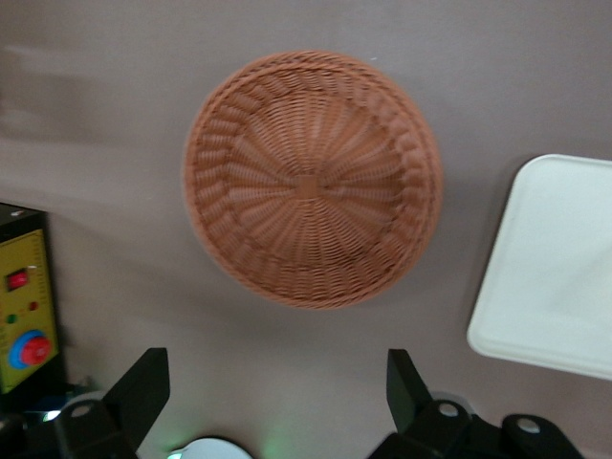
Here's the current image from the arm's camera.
Q1. Which is further off, the tray @ column 555, row 259 or the surface at column 566, row 53?
A1. tray @ column 555, row 259

Q2. Which is further off, the yellow control box @ column 24, row 306 or the bare basket @ column 311, row 183?
A2. yellow control box

Q3. Which is further off, the surface at column 398, row 325 or the surface at column 110, row 320?
A3. surface at column 110, row 320

